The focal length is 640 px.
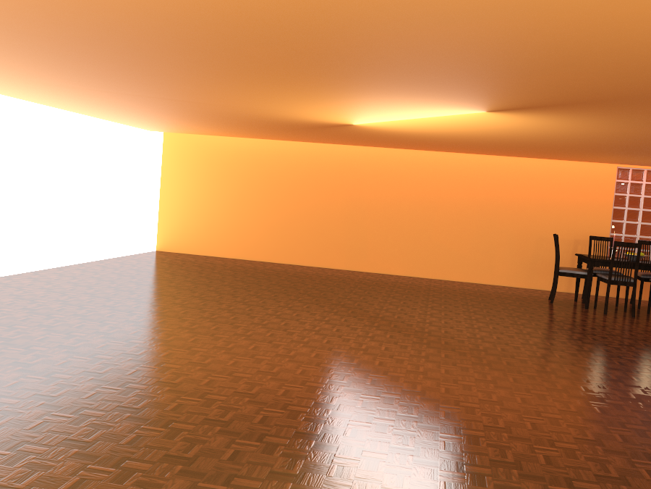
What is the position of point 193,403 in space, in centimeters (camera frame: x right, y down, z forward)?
(-63, 76, 310)

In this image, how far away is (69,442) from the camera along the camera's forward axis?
255cm

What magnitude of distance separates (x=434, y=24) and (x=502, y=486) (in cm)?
176

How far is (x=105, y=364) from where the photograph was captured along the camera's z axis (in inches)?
143

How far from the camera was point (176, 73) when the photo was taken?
3967mm

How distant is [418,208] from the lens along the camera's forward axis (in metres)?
8.82

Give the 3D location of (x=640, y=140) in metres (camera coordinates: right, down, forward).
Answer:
(2.64, -0.87, 5.31)

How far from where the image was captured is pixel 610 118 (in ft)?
14.0

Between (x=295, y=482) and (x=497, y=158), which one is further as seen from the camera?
(x=497, y=158)

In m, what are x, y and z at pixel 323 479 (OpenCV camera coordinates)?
(-0.01, 0.87, 2.40)

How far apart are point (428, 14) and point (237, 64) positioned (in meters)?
1.51

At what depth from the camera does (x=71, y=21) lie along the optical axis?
2824 mm

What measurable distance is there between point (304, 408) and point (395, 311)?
9.90 feet

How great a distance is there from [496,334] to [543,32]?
3.43 metres

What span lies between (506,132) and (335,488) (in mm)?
4084

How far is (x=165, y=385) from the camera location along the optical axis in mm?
3341

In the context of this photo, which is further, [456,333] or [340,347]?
[456,333]

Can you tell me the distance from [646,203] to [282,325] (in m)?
5.70

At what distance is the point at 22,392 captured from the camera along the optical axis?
3080mm

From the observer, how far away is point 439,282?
847cm

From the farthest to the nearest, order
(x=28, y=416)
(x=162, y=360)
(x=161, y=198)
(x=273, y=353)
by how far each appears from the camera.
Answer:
(x=161, y=198) → (x=273, y=353) → (x=162, y=360) → (x=28, y=416)

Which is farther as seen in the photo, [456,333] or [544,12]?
[456,333]

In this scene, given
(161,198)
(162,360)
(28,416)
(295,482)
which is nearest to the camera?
(295,482)
